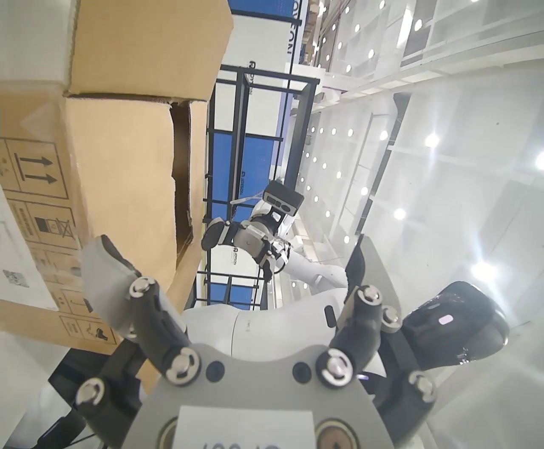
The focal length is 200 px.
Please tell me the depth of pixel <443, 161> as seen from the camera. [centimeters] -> 374.5 centimeters
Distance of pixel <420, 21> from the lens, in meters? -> 3.725 meters
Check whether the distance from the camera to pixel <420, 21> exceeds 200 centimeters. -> yep
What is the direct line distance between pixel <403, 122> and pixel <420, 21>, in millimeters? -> 2016 millimeters
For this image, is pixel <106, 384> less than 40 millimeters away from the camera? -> nope
